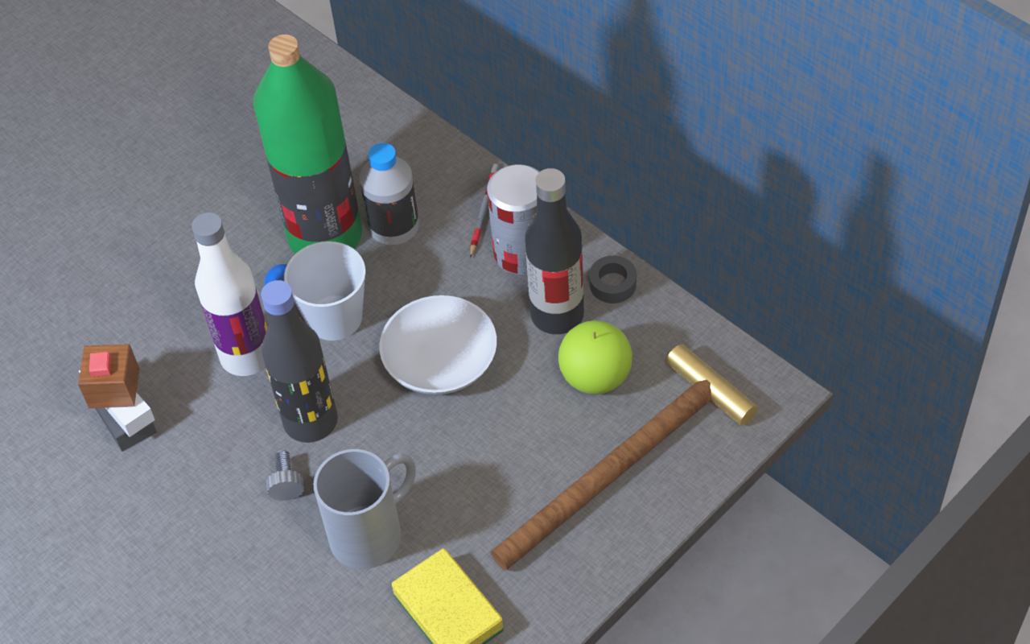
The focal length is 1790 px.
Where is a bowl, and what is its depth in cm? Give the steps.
Position in the image: (438, 344)
Edge pixels: (380, 344), (496, 344)
Size in the image = 496 - 380 = 116 px
True size ≈ 12.7 cm
Distance = focal length * true size / size in the image = 1790 * 12.7 / 116 = 196.0 cm
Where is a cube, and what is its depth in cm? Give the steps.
Position in the image: (113, 384)
Edge pixels: (78, 377), (137, 375)
Size in the image = sqrt((137 - 78)^2 + (377 - 375)^2) = 59 px
True size ≈ 6.1 cm
Distance = focal length * true size / size in the image = 1790 * 6.1 / 59 = 185.1 cm
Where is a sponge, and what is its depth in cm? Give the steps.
Position in the image: (447, 603)
Edge pixels: (420, 628), (474, 585)
Size in the image = sqrt((474 - 420)^2 + (628 - 585)^2) = 69 px
True size ≈ 6.9 cm
Distance = focal length * true size / size in the image = 1790 * 6.9 / 69 = 179.0 cm
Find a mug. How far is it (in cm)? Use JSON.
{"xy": [356, 492], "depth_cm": 184.3}
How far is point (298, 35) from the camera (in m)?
2.274
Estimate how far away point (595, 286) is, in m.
1.998
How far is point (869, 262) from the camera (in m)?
2.312
